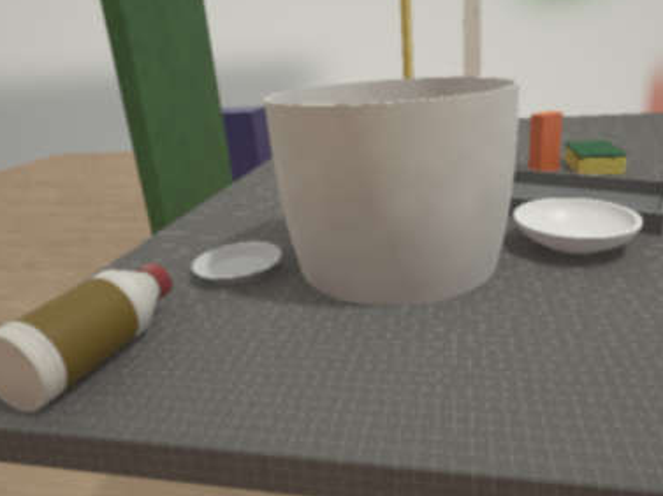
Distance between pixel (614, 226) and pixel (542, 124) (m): 0.26
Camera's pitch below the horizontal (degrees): 22
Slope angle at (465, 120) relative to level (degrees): 90
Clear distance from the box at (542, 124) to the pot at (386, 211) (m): 0.24
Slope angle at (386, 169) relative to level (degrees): 88
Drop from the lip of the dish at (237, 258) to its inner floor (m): 0.01
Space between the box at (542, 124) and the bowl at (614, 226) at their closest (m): 0.20
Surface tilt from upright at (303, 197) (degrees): 4
